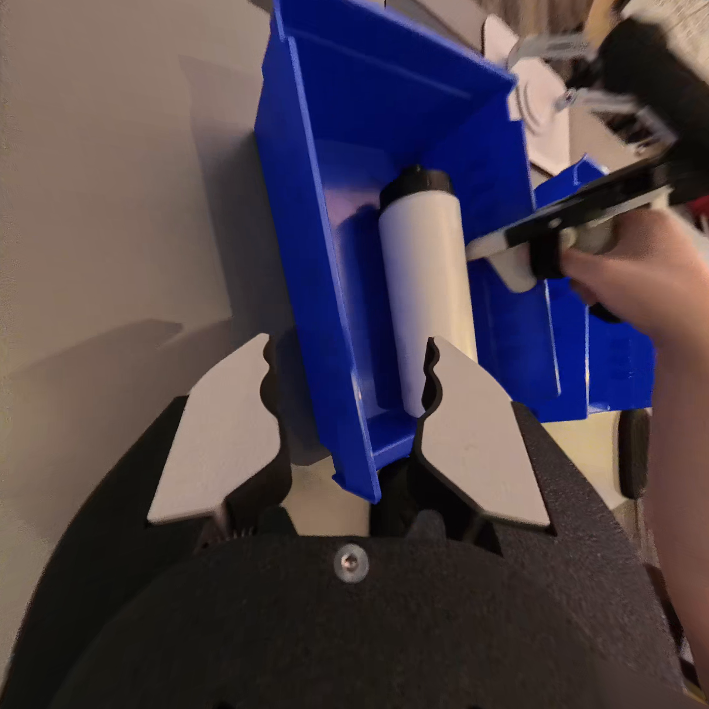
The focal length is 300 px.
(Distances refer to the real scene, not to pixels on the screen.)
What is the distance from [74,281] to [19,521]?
0.137m

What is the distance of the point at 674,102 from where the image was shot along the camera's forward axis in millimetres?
178

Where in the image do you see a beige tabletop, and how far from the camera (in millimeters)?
[96,192], 184 millimeters

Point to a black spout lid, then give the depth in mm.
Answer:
(418, 182), 243 mm

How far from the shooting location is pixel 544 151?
464 millimetres

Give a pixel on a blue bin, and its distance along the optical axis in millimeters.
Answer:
[368,88], 221 millimeters

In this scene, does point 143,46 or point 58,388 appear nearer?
point 58,388

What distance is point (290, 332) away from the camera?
0.811ft

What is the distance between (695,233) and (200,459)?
1.578m

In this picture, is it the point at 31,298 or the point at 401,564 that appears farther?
the point at 31,298

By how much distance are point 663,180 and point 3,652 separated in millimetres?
468

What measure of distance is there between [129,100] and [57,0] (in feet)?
0.187

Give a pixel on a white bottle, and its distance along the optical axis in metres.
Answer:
(422,276), 0.246 metres

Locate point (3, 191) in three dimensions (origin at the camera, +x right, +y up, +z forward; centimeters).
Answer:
(-19.3, 9.0, 16.4)

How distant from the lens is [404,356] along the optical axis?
0.266m

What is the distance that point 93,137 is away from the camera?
0.606 feet

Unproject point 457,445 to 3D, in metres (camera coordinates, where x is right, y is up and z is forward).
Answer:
(0.026, -0.023, 0.076)

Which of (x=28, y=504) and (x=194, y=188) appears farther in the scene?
(x=194, y=188)

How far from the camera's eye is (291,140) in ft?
0.563

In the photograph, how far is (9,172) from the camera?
165mm

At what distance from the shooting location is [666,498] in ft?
0.840
